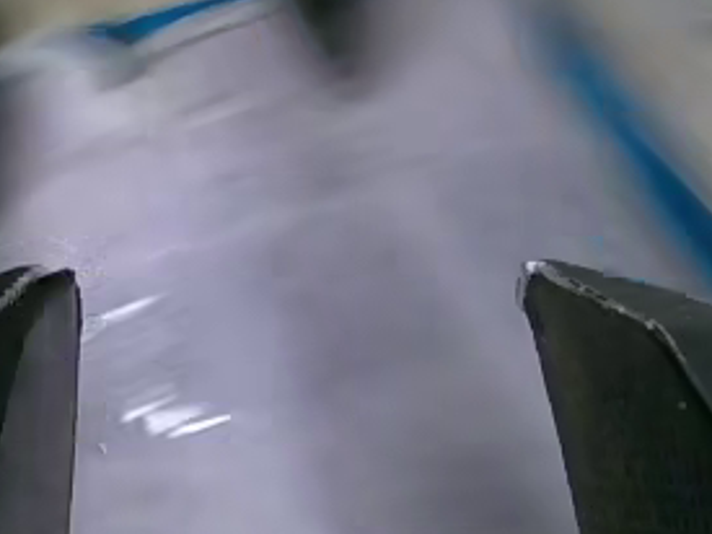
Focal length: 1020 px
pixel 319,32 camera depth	19.8 centimeters
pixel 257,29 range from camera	20.2 centimeters
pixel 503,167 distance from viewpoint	18.5 centimeters
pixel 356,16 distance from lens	20.3 centimeters
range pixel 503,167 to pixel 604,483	10.5 centimeters
